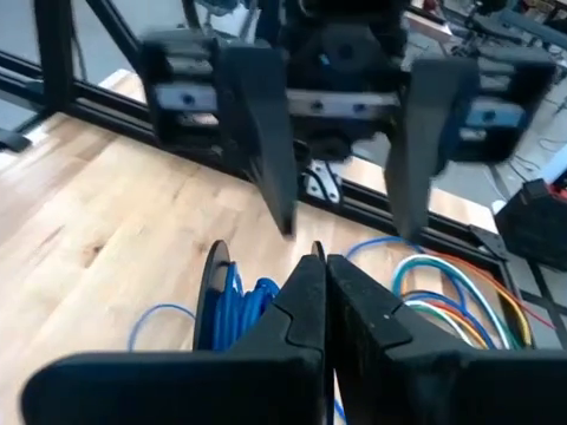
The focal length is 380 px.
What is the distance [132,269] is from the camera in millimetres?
425

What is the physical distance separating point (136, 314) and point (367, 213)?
0.368 meters

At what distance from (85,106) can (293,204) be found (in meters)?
0.571

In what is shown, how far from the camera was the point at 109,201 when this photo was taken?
48.3 centimetres

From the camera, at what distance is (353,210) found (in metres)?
0.592

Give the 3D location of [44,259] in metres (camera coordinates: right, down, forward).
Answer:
(-0.253, 0.049, 0.401)

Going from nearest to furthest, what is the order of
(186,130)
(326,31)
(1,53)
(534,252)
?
(326,31) < (186,130) < (1,53) < (534,252)

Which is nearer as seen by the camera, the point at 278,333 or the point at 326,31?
the point at 278,333

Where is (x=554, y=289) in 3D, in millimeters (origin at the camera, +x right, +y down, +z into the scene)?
(1397, 398, 1937)

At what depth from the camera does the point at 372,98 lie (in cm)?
17.8

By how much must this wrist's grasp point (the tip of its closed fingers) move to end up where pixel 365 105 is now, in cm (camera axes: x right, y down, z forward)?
(2.7, -6.8, 6.8)

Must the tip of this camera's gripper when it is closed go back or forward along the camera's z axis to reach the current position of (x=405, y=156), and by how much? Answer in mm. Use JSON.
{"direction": "forward", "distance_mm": 34}

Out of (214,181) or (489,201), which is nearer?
(214,181)

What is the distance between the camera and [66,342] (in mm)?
350

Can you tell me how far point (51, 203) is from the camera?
0.454 metres

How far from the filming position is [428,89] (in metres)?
0.154

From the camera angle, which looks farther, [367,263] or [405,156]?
[367,263]

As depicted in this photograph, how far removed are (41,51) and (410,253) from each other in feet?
1.973

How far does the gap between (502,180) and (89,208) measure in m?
2.823

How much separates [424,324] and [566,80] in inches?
214.00

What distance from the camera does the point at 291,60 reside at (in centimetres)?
17.7

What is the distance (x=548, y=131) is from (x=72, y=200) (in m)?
4.121

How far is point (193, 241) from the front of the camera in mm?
479

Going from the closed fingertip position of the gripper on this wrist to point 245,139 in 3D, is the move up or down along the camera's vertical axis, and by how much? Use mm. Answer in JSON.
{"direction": "up", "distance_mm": 50}

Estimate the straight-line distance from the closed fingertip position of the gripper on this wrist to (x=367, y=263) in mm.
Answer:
450

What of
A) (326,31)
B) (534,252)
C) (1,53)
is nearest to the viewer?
(326,31)

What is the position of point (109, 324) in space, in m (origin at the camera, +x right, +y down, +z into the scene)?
(-0.171, 0.110, 0.374)
